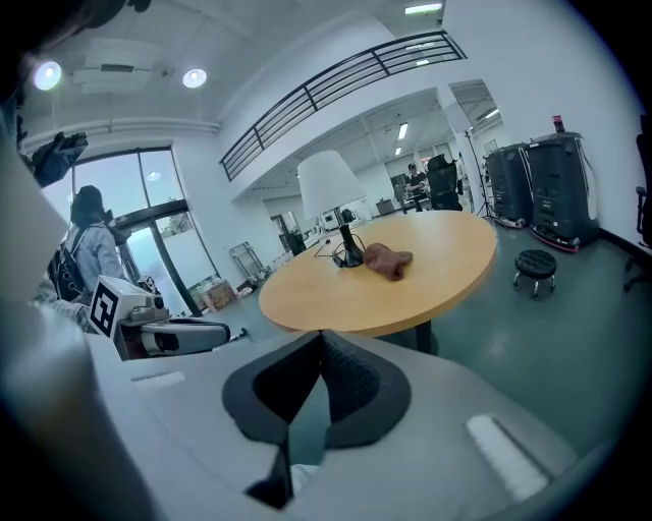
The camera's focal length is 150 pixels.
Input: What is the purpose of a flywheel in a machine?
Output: A flywheel stores rotational energy and helps to keep the machine's speed steady.
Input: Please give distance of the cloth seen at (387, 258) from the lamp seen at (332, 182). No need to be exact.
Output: That's roughly 241 mm.
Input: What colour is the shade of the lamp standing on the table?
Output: The lampshade is white.
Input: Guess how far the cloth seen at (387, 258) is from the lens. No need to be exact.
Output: It's 356 mm away.
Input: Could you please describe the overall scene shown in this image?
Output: The image shows a bright, high-ceilinged indoor space viewed through a wide-angle lens, with a dark gripper in the foreground. A round wooden table holds a lamp and a crumpled brown item, while a person wearing a backpack stands near the glass doors on the left. Large dark cases and a low black stool are on the right, and a balcony with a black railing is above.
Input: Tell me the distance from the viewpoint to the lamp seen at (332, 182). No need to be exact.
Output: Looks like 380 mm.
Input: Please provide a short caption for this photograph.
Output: Gripper facing a round table indoors
